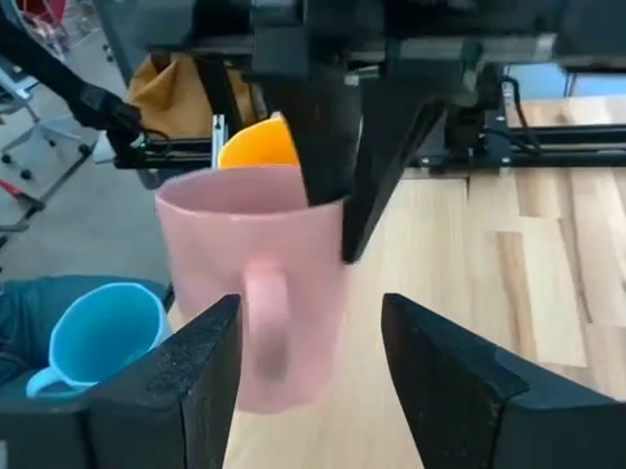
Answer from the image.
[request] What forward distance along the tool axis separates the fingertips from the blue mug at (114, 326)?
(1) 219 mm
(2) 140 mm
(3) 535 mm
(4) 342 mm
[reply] 1
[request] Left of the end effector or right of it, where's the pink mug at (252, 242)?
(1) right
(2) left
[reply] 2
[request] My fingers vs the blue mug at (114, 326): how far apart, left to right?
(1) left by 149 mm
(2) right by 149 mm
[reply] 1
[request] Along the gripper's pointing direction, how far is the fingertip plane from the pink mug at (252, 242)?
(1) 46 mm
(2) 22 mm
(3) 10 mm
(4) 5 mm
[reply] 1
